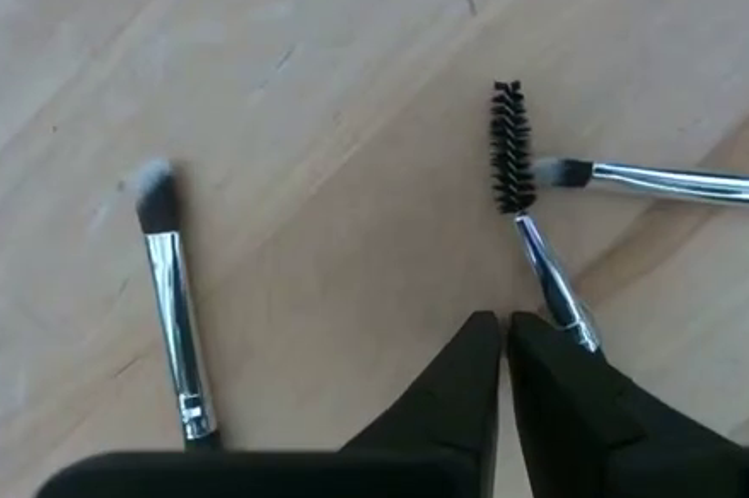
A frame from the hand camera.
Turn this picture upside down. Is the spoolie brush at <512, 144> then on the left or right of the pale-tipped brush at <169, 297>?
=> Left.
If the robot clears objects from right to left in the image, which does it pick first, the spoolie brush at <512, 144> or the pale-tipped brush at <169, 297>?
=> The spoolie brush.
